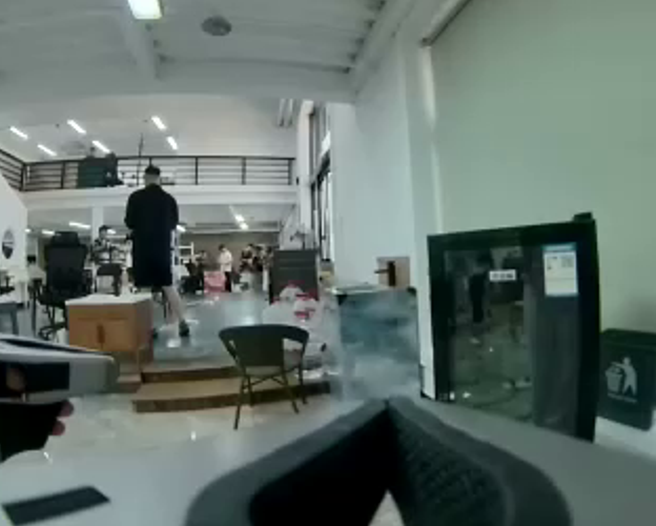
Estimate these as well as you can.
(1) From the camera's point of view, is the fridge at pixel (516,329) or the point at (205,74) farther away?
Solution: point at (205,74)
